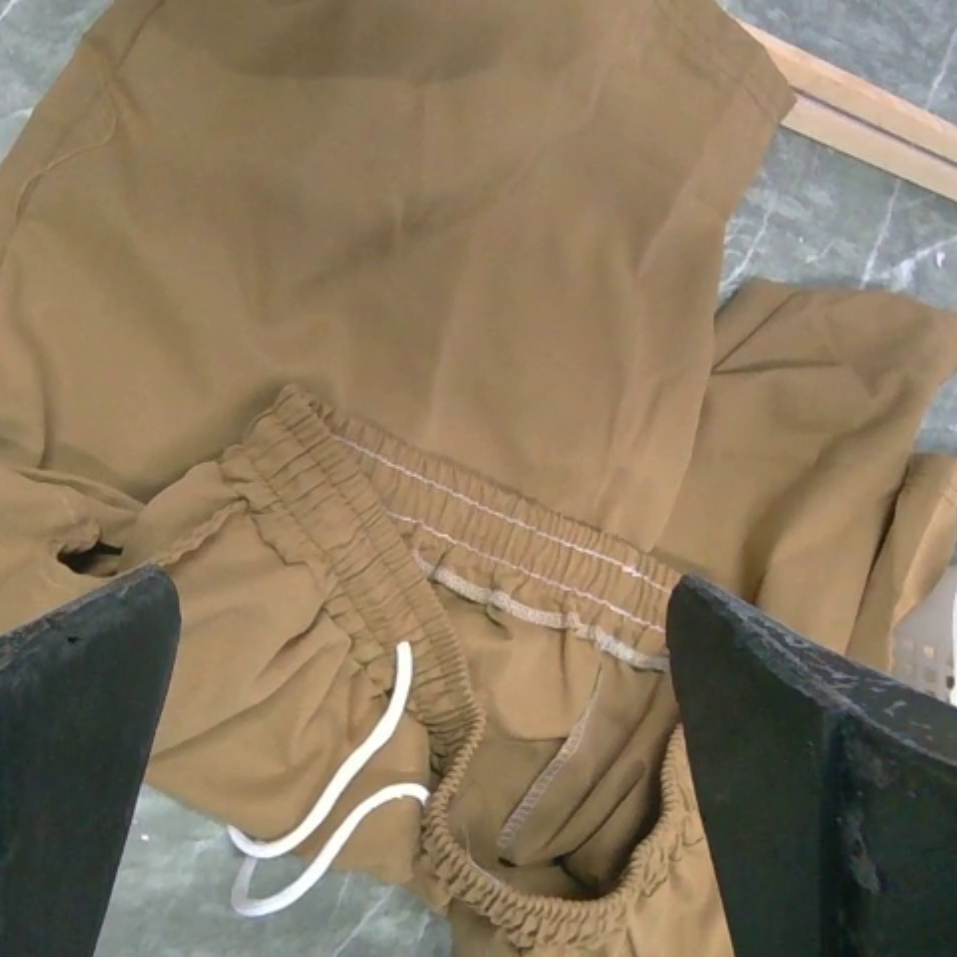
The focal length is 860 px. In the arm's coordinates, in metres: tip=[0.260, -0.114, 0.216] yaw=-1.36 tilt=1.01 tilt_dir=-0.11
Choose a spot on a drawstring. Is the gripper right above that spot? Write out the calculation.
Drawstring: pixel (260, 848)
Where the gripper would land: (224, 550)
Gap right in the picture ≈ 0.019 m
Gap up in the picture ≈ -0.112 m
Picture right, in the arm's axes = (cos(yaw), sin(yaw)) = (cos(-1.36), sin(-1.36)) = (0.209, -0.978)
Picture up, in the arm's axes = (-sin(yaw), cos(yaw)) = (0.978, 0.209)
Move = gap right × picture right + gap up × picture up = 0.019 × (0.209, -0.978) + (-0.112) × (0.978, 0.209) = (-0.106, -0.042) m
Goal = tip + move = (0.260, -0.114) + (-0.106, -0.042) = (0.154, -0.156) m
Length of the move = √((-0.106)² + (-0.042)²) = 0.114 m
Lined up (within 0.02 m)? 0.114 ≥ 0.02, so no
